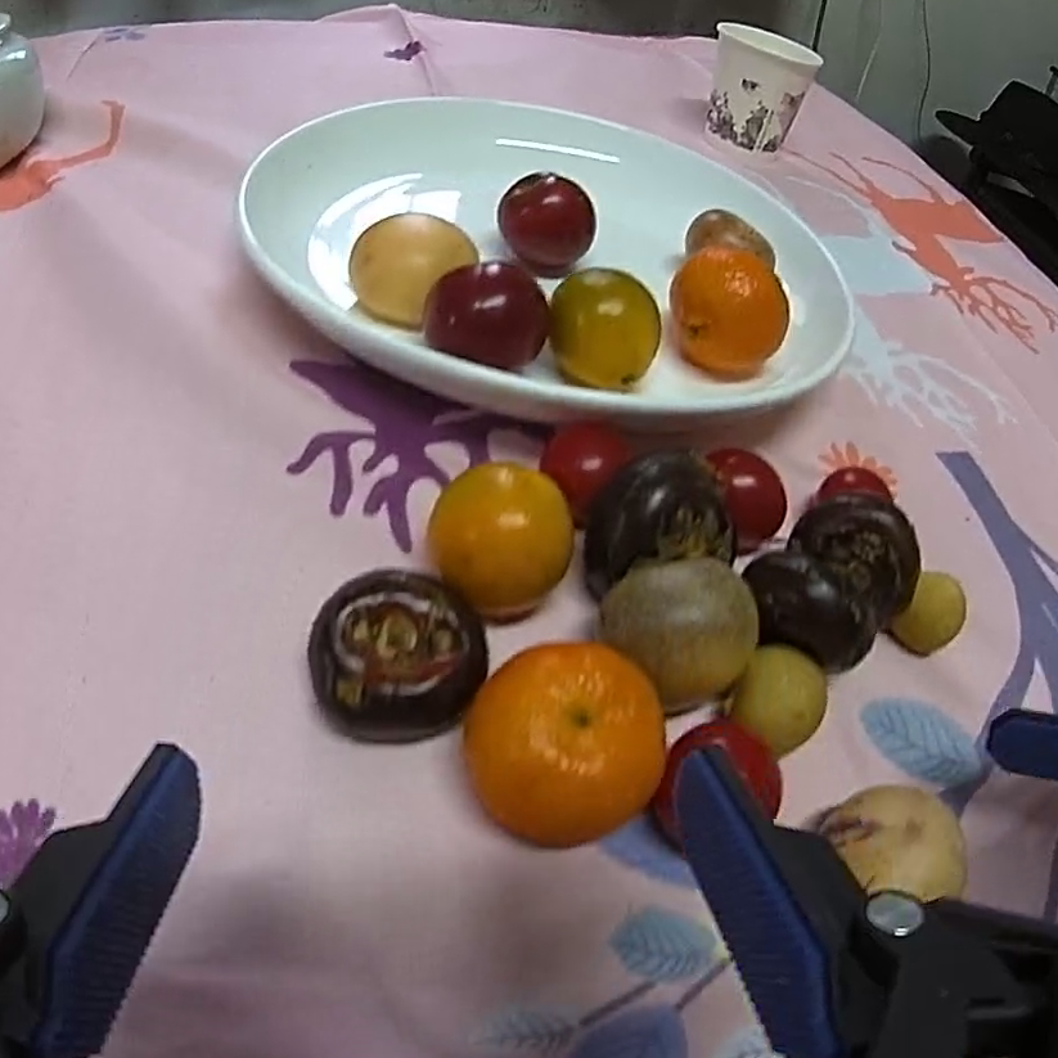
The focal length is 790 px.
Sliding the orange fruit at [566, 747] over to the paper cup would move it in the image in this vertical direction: up.
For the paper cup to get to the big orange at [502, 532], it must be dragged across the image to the left.
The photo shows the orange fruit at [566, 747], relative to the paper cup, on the left.
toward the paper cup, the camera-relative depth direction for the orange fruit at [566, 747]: farther
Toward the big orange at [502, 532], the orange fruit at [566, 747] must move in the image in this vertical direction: up.
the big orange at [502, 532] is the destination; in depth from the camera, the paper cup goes closer
